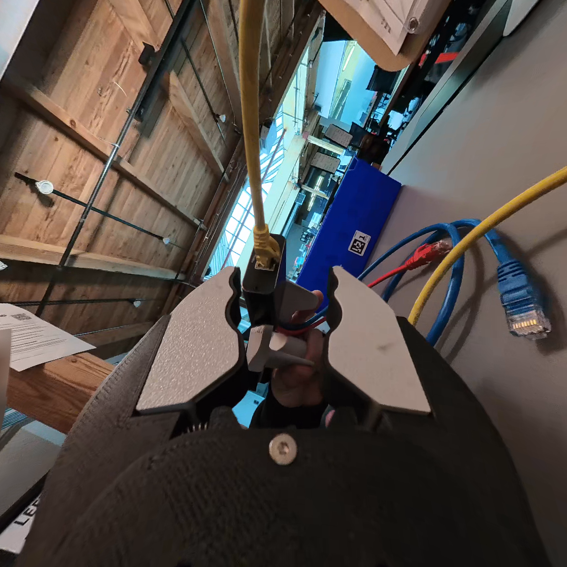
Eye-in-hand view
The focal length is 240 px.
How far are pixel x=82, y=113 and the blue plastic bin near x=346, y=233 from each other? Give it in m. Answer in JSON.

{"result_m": 3.327}

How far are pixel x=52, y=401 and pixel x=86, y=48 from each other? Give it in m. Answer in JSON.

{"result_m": 3.127}

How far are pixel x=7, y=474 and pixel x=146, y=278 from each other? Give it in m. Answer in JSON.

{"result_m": 2.957}

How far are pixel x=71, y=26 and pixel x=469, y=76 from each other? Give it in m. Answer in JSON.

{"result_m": 3.294}

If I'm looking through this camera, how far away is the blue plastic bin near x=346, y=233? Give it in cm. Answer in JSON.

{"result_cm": 43.4}

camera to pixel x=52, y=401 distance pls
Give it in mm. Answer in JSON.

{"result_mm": 759}

